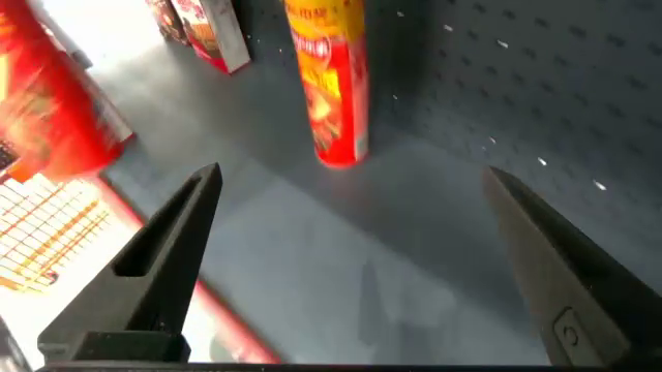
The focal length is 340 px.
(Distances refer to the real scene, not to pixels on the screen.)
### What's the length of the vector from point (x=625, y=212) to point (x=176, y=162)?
19.4 inches

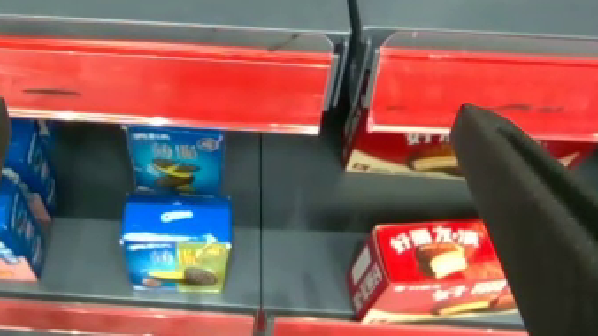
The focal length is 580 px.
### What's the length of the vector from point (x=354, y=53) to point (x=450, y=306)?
14.4 inches

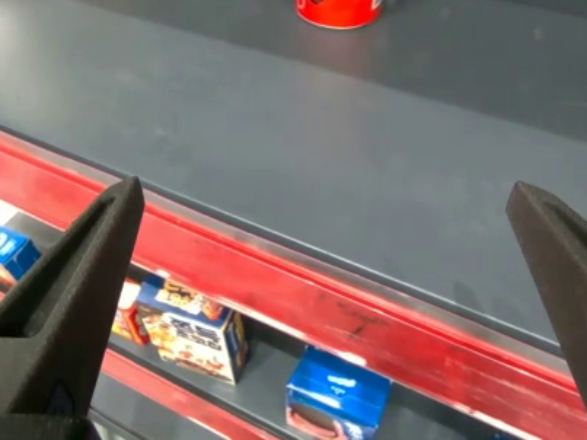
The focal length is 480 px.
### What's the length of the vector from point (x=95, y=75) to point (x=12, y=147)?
3.1 inches

